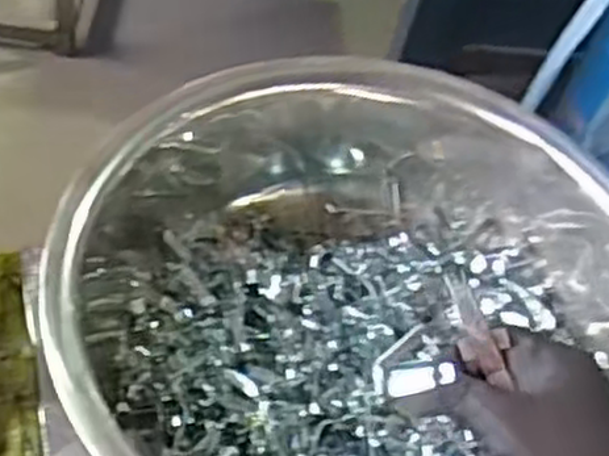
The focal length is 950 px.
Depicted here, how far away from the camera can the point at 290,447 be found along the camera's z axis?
1.840ft

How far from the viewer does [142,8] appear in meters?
1.705

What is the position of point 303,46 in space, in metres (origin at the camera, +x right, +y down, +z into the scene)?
(-0.009, -0.319, 1.748)

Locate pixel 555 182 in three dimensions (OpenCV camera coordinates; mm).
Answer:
(163, -28, 662)

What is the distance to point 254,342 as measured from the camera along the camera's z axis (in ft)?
1.950

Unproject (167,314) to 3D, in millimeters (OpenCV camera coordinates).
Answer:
(-89, 56, 604)

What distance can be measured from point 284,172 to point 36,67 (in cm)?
99.5

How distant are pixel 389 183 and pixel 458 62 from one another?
2.805ft

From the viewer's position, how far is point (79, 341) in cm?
50.6

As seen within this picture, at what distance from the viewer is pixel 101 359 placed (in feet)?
1.876

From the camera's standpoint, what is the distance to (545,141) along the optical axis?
0.667m

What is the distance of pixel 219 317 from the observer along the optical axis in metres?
0.605

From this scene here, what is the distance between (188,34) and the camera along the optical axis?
169.9 cm

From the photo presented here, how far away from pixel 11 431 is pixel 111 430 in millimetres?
131

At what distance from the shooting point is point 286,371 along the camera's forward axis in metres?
0.586
